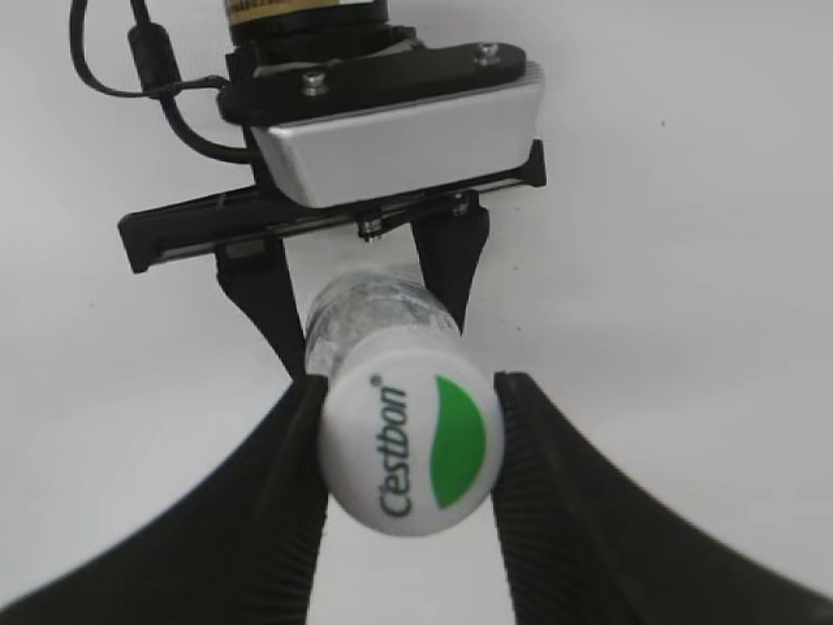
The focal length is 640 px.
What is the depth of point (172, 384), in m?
0.319
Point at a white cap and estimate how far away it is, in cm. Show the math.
Pixel: (410, 449)
Edges: (411, 327), (411, 535)
Span in the image = 535 - 327 = 208 px
True span ≈ 3.2 cm
Depth = focal length × true span / span in the image = 640 × 3.2 / 208 = 9.8 cm
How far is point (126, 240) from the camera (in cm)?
22.3
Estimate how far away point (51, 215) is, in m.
0.309
